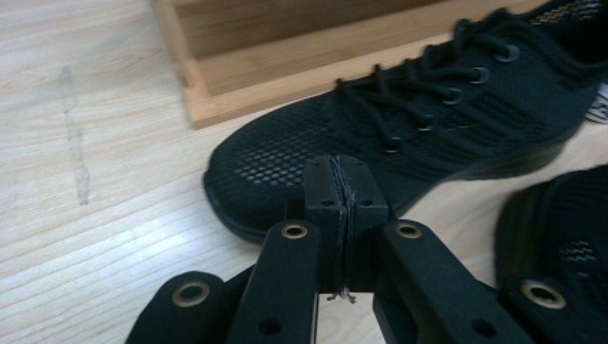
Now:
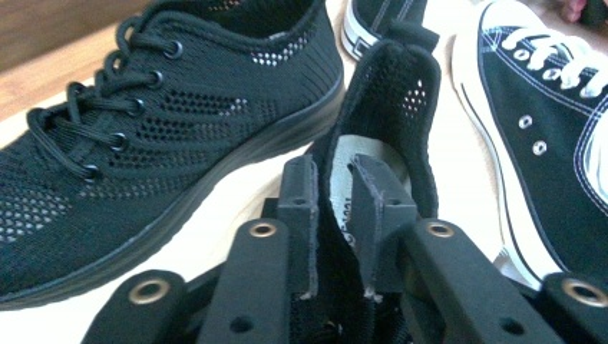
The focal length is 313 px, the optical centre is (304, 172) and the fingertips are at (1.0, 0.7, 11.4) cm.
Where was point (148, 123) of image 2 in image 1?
[452, 115]
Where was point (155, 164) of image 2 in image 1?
[439, 153]
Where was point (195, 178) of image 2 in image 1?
[443, 176]
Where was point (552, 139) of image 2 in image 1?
out of view
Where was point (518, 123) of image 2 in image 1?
out of view
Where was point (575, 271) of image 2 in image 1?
out of view
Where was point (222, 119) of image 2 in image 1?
[503, 129]
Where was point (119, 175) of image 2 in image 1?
[411, 154]
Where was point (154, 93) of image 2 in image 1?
[471, 89]
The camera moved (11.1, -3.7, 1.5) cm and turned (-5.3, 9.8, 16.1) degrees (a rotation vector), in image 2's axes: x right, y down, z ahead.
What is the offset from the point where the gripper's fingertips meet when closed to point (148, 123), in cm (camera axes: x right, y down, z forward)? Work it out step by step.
Match in image 1: (452, 115)
Lens distortion: small
Corrected for the turn = (452, 115) rotated by (5.3, -9.8, -16.1) degrees = (370, 58)
Disparity in x = 370 - 148 = 222 px
Pixels from centre = 370 - 304 = 66 px
Depth = (focal length · move right - pixels from centre · move ahead) / disparity = (313 · 11.1 - 66 · 1.5) / 222 = (3474.3 - 99) / 222 = 3375.3 / 222 = 15.2 cm
Right of the camera = (x - centre x) · depth / focal length = (148 - 304) · 15.2 / 313 = -7.6 cm
Down from the camera = (y - centre y) · depth / focal length = (123 - 172) · 15.2 / 313 = -2.4 cm
From the fingertips = (right, down, depth) - fingertips = (-7.6, -2.4, 15.2) - (1.0, 0.7, 11.4) = (-8.6, -3.1, 3.8) cm
Between the fingers? no
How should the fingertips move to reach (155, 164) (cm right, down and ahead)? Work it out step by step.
Match in image 1: (439, 153)
Lens distortion: small
Corrected for the turn = (439, 153) rotated by (5.3, -9.8, -16.1) degrees = (368, 98)
Disparity in x = 368 - 155 = 213 px
Pixels from centre = 368 - 304 = 64 px
Depth = (focal length · move right - pixels from centre · move ahead) / disparity = (313 · 11.1 - 64 · 1.5) / 213 = (3474.3 - 96) / 213 = 3378.3 / 213 = 15.9 cm
Right of the camera = (x - centre x) · depth / focal length = (155 - 304) · 15.9 / 313 = -7.6 cm
Down from the camera = (y - centre y) · depth / focal length = (164 - 172) · 15.9 / 313 = -0.4 cm
From the fingertips = (right, down, depth) - fingertips = (-7.6, -0.4, 15.9) - (1.0, 0.7, 11.4) = (-8.6, -1.1, 4.5) cm
Between the fingers? no
